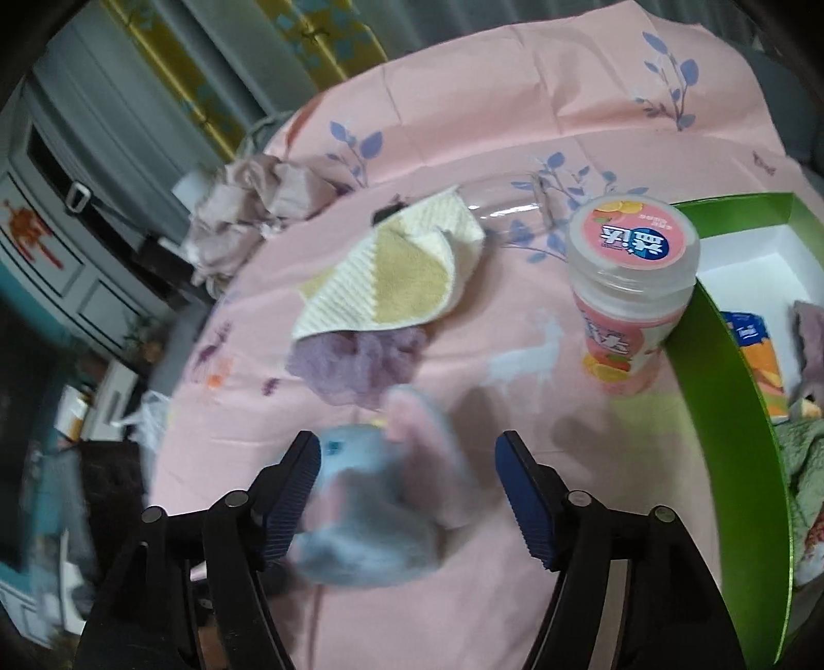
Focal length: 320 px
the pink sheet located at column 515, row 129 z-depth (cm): 39
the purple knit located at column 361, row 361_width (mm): 53
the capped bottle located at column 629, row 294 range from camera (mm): 97
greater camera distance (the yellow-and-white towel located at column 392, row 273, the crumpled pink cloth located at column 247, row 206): crumpled pink cloth
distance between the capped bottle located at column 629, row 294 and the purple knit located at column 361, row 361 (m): 0.16
